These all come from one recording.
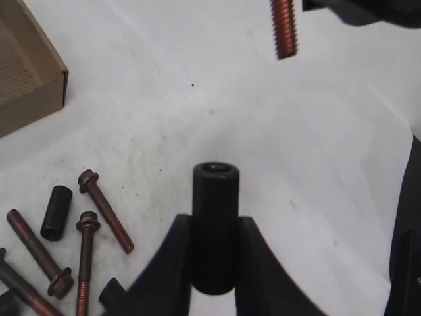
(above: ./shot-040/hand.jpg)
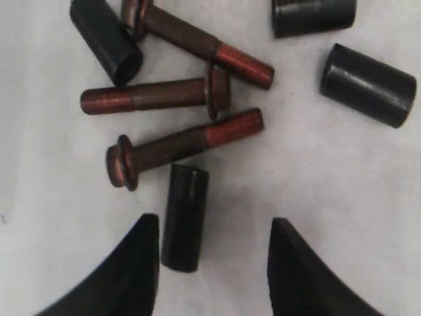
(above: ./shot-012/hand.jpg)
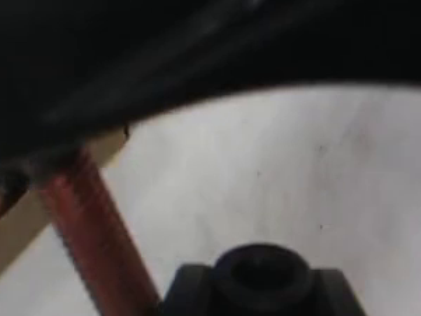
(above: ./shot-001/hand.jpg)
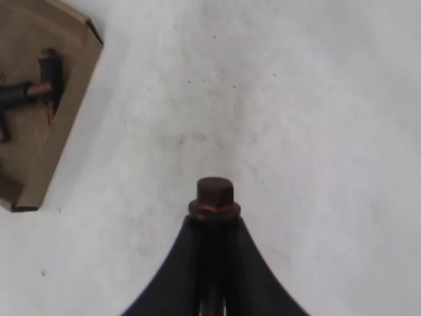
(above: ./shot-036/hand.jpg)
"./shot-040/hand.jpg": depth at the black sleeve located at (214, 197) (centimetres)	10.3
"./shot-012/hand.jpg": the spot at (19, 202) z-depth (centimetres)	15.9
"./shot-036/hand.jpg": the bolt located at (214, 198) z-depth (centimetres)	10.4
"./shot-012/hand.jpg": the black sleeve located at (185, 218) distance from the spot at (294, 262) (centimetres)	5.9
